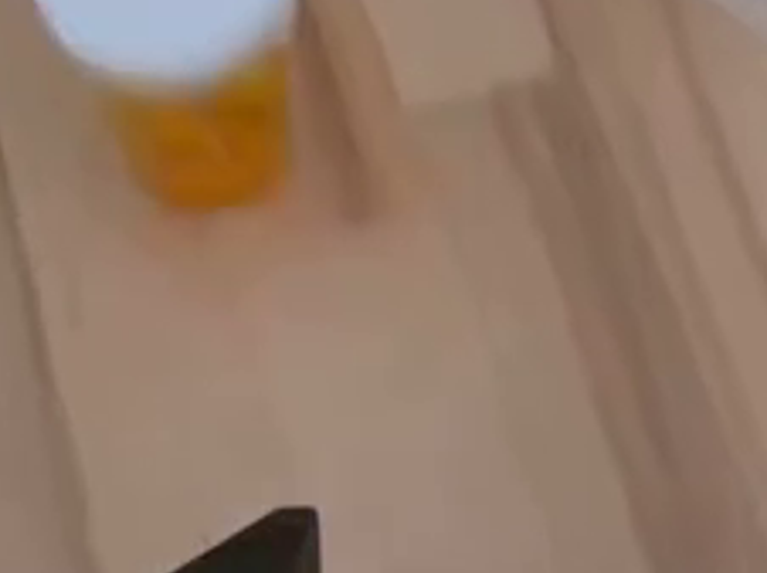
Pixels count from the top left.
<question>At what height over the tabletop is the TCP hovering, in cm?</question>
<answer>13.2 centimetres</answer>
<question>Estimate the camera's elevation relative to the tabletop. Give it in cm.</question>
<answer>24.0 centimetres</answer>
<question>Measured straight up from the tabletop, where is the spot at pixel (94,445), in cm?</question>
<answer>0.0 centimetres</answer>
